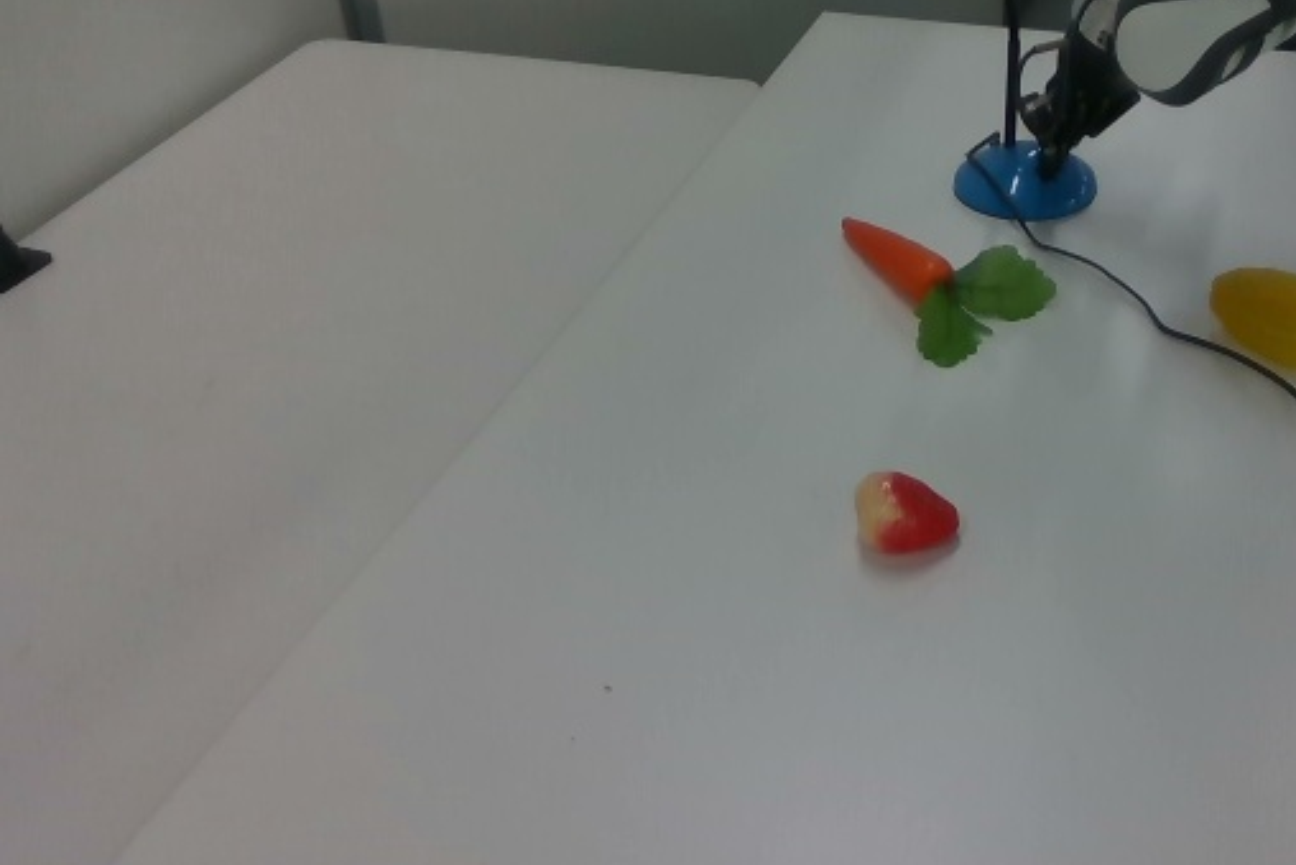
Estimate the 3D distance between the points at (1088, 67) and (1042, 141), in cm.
10.0
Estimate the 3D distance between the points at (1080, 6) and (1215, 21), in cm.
20.6
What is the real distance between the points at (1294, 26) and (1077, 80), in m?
0.204
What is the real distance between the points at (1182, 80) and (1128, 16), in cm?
6.3
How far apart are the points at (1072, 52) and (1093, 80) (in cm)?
3.0
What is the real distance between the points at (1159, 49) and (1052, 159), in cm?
31.3
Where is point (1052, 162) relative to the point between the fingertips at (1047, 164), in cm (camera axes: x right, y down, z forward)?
0.2, 0.1, -2.2
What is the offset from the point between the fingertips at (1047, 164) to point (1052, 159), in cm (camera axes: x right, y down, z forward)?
0.1, -0.1, -2.3
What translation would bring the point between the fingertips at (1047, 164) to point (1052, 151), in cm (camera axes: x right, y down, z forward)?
0.0, -0.6, -3.1
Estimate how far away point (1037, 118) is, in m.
1.381
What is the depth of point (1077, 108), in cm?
138.4
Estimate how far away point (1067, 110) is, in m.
1.394
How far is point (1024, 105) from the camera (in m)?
1.386
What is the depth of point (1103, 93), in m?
1.351
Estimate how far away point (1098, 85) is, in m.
1.344
